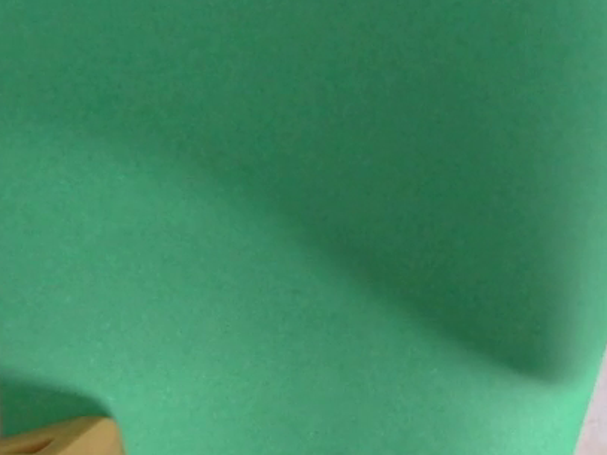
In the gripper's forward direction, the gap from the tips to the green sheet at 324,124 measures 21 mm.
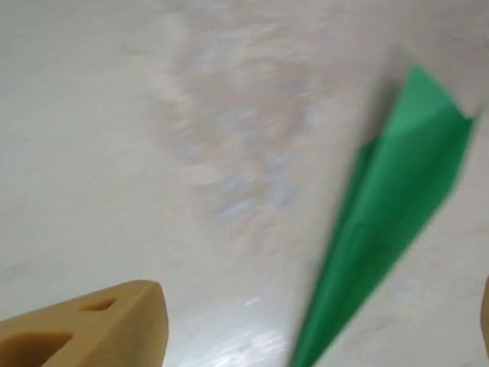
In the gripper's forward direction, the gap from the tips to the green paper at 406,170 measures 180 mm.
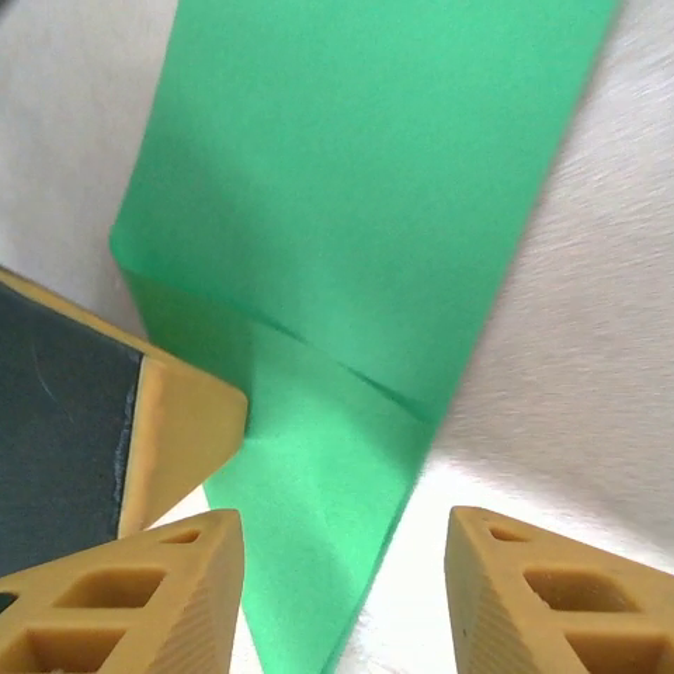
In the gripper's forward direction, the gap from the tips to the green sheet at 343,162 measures 56 mm.
